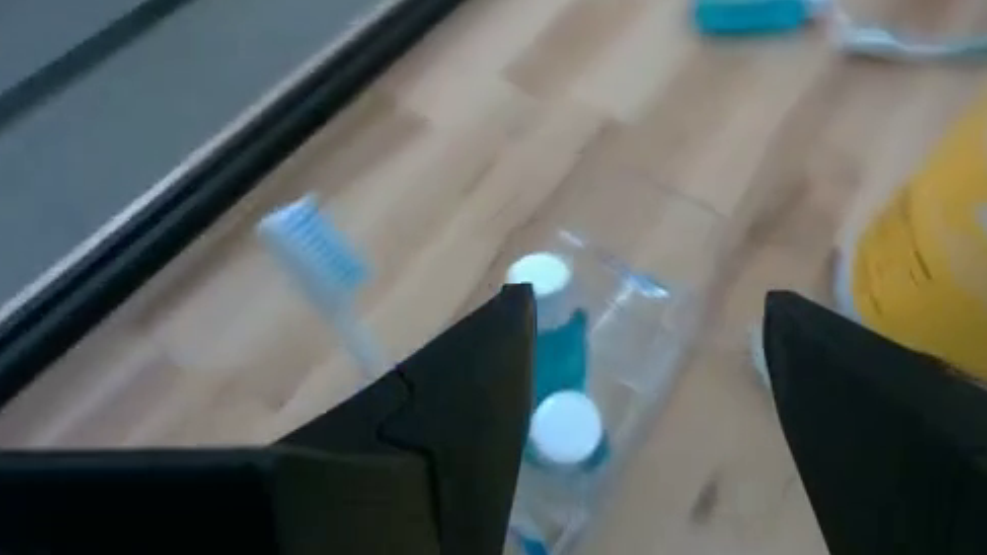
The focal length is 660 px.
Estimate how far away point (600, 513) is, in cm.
28.7
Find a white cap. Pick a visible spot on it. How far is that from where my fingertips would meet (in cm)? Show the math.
Where the fingertips would meet: pixel (652, 315), depth ≈ 11.0 cm
White cap: pixel (566, 434), depth ≈ 21.5 cm
Ahead = object depth − fingertip depth = 21.5 − 11.0 = 10.5 cm
Right of the fingertips ≈ -1.8 cm
Down from the fingertips ≈ 5.7 cm
Distance = √(ahead² + right² + down²) = √(10.5² + (-1.8)² + 5.7²) = 12.1 cm
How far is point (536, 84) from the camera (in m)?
0.404
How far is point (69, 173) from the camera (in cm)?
130.1
